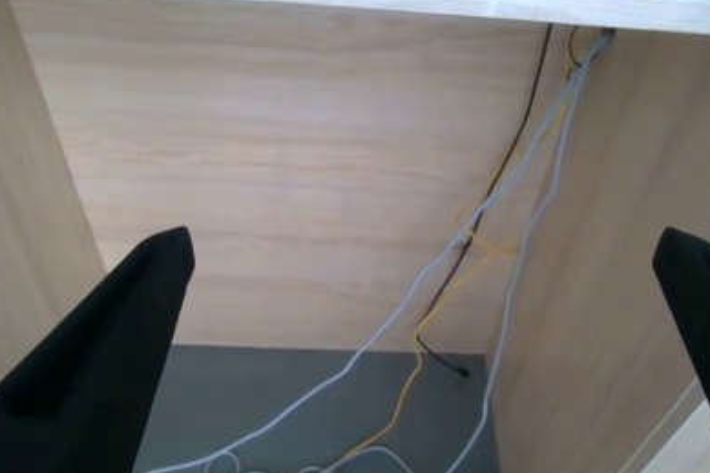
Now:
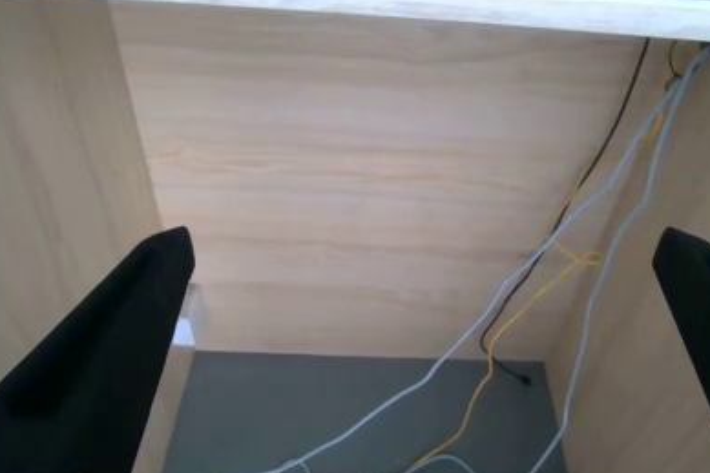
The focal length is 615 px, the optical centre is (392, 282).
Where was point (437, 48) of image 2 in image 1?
[339, 37]
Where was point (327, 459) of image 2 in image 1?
[254, 449]
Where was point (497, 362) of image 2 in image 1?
[433, 355]
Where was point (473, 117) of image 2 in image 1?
[384, 107]
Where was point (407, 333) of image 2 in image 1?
[344, 325]
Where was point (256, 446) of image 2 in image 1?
[187, 436]
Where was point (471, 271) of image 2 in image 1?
[400, 263]
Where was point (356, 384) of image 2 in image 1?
[292, 376]
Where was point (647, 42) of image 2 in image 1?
[549, 29]
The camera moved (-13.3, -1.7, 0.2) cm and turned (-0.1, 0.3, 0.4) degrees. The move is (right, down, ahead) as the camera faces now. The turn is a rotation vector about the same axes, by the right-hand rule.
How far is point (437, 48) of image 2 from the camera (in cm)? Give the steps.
Match in image 1: (339, 37)
Lens distortion: small
With the camera's turn undone = (339, 37) rotated by (0.1, -0.3, -0.4) degrees = (334, 36)
Disparity in x = 334 - 437 = -103 px
Pixels from centre = 334 - 392 = -58 px
Depth = (focal length · move right - pixels from centre · move ahead) / disparity = (615 · (-13.3) - (-58) · 0.2) / (-103) = (-8179.5 - (-11.6)) / (-103) = -8167.9 / (-103) = 79.3 cm
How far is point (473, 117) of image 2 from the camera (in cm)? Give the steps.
Match in image 1: (384, 107)
Lens distortion: small
With the camera's turn undone = (384, 107) rotated by (0.1, -0.3, -0.4) degrees = (380, 106)
Disparity in x = 380 - 473 = -93 px
Pixels from centre = 380 - 392 = -12 px
Depth = (focal length · move right - pixels from centre · move ahead) / disparity = (615 · (-13.3) - (-12) · 0.2) / (-93) = (-8179.5 - (-2.4)) / (-93) = -8177.1 / (-93) = 87.9 cm
